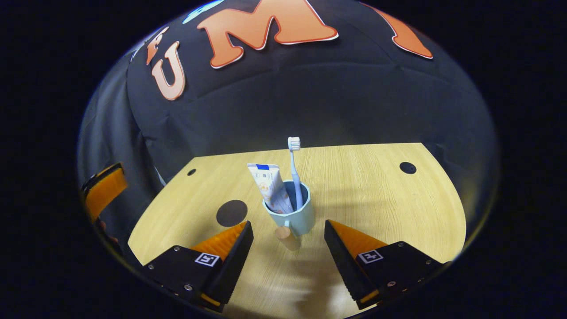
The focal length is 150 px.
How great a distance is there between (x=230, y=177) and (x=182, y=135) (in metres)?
0.48

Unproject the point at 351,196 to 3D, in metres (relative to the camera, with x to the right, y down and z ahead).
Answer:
(0.148, 0.085, 0.282)

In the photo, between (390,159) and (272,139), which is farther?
(272,139)

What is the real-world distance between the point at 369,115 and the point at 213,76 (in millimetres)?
515

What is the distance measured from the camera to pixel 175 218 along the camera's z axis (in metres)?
0.34

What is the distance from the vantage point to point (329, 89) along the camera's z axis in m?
0.32

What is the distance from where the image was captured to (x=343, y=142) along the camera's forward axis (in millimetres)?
439

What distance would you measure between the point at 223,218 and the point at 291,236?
0.760 feet

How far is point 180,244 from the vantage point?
253 mm

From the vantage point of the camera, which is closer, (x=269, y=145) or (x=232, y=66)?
(x=232, y=66)

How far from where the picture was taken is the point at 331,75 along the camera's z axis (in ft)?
0.94

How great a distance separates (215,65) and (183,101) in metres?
0.26

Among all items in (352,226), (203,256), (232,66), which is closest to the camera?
(203,256)

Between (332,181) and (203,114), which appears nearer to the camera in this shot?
(332,181)

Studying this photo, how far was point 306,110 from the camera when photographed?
15.19 inches

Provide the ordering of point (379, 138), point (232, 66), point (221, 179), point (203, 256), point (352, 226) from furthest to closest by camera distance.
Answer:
point (221, 179), point (379, 138), point (232, 66), point (352, 226), point (203, 256)

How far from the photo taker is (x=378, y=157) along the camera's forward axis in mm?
353

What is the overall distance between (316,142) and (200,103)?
0.48 meters

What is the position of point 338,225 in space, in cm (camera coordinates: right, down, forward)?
(5.5, 7.3, 12.6)

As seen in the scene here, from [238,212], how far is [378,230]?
0.32 meters

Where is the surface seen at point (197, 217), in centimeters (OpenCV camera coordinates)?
(-26.0, 18.4, 33.6)

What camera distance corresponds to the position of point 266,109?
1.364 ft

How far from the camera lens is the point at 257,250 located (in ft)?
0.76
